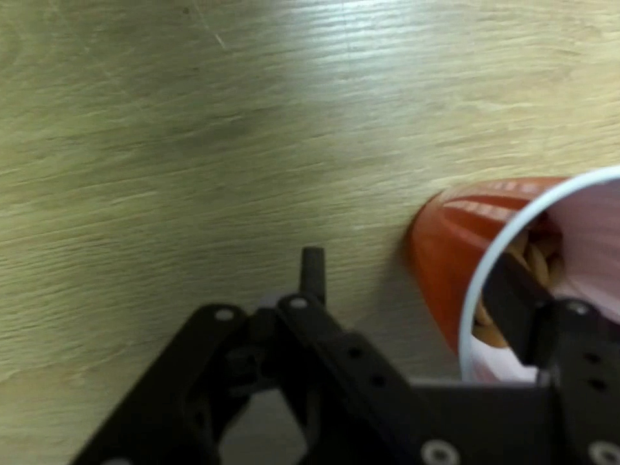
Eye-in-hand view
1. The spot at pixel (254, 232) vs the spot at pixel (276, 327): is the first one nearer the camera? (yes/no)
No
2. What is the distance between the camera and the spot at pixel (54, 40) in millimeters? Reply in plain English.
Around 221 millimetres.
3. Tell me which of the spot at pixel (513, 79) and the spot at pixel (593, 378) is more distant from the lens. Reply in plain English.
Probably the spot at pixel (513, 79).
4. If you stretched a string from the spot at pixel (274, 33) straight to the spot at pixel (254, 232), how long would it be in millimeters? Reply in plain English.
~99 millimetres
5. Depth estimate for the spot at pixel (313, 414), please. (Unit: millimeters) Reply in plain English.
The depth is 105 millimetres.
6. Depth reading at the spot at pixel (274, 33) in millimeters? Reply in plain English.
Its depth is about 230 millimetres.
